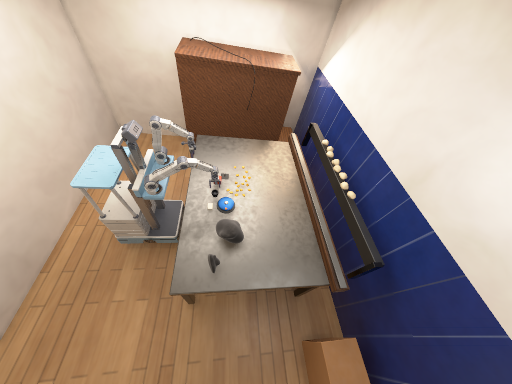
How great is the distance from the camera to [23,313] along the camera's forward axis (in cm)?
182.0

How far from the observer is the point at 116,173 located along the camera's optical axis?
1.605m

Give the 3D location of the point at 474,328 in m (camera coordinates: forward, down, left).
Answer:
(1.039, 0.758, -1.214)

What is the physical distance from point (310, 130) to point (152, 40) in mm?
2462

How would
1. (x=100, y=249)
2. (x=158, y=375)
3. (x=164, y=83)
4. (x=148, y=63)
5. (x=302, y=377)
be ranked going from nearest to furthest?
(x=158, y=375) < (x=302, y=377) < (x=100, y=249) < (x=148, y=63) < (x=164, y=83)

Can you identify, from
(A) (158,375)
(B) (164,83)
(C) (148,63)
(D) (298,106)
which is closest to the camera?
(A) (158,375)

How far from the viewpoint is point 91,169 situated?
1593 mm

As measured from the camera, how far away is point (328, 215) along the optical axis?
2.497m

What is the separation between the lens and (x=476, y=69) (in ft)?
3.496

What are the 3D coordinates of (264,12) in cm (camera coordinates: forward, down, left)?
(239.2, -229.5, -10.9)

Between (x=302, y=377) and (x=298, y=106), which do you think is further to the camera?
(x=298, y=106)

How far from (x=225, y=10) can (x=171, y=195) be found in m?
2.563

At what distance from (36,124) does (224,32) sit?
2.424 m

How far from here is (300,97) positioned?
331.3 cm

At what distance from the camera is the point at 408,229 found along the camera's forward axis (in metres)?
1.423

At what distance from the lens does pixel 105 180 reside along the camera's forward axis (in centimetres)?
155.0

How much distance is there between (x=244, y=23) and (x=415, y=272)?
3.284m

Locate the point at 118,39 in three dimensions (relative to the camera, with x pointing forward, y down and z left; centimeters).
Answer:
(248.7, -202.7, 182.7)

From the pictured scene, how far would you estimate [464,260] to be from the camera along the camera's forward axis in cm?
109.1

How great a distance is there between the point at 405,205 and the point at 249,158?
1.716 meters

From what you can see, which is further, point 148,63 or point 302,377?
point 148,63

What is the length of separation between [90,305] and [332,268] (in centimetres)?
245.7
